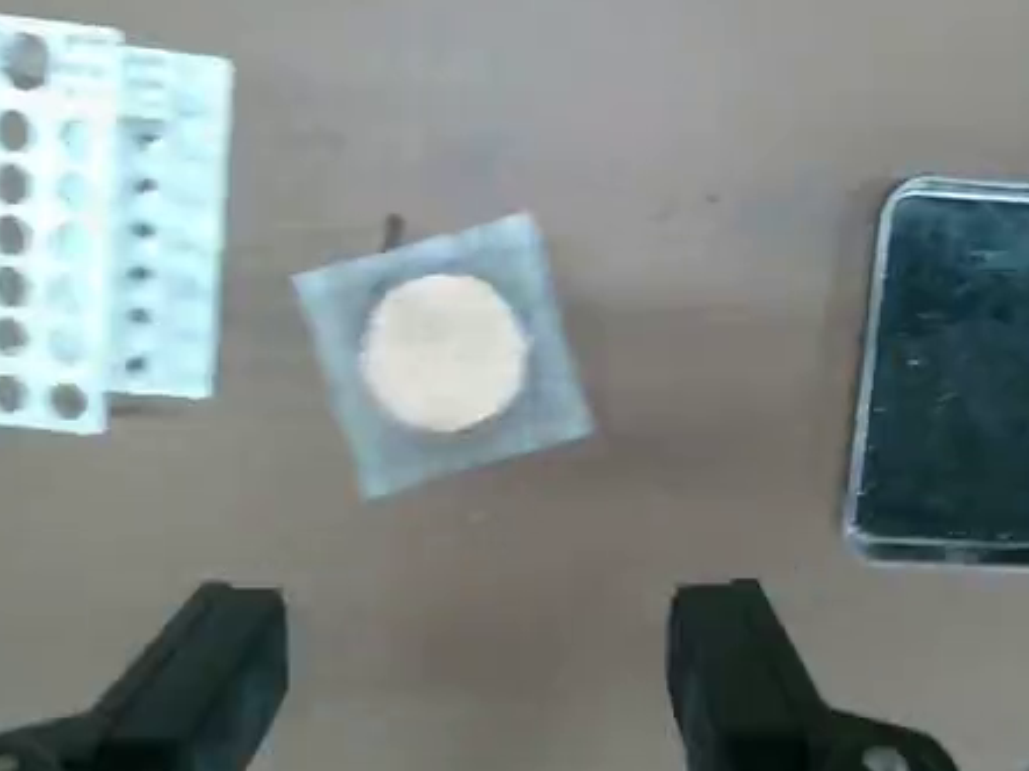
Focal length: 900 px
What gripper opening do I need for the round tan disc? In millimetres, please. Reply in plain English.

Side to side, the width of the round tan disc is about 84 mm.

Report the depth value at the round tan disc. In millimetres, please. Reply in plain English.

Looking through the camera, the round tan disc is about 464 mm away.

